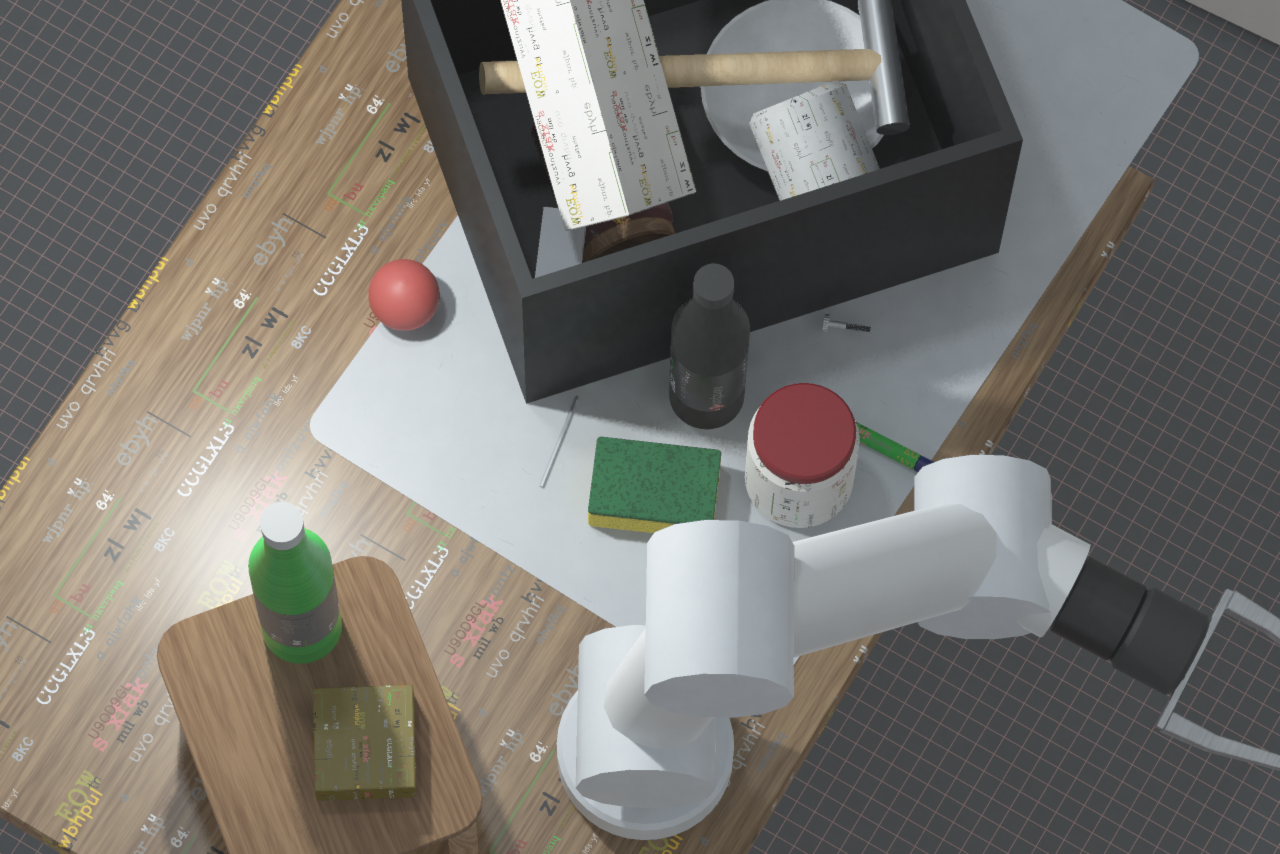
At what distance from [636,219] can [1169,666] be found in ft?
1.813

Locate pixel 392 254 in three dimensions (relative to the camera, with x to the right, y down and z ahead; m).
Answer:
(-0.198, -0.138, 3.610)

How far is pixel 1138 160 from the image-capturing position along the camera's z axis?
4.477 m

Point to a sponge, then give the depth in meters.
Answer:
[651, 485], 3.504 meters

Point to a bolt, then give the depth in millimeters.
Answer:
[842,325], 3580 millimeters

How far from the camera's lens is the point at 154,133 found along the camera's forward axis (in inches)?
176.25

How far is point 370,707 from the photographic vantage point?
3.307 meters

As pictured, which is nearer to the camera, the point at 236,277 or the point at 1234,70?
the point at 236,277

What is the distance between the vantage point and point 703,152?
11.941ft

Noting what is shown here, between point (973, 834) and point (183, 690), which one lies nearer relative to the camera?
point (183, 690)

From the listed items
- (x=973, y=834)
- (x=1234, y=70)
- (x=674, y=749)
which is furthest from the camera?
(x=1234, y=70)

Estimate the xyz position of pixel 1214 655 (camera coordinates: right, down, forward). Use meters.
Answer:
(0.548, 0.218, 4.295)

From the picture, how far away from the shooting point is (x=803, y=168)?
350.8 cm

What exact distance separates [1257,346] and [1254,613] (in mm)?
1060

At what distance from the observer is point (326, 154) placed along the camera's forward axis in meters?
3.640

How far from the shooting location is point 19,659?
3.487 metres

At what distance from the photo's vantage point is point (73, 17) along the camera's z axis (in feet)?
14.833

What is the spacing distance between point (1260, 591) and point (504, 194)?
104.6 cm

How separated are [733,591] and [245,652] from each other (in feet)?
1.439
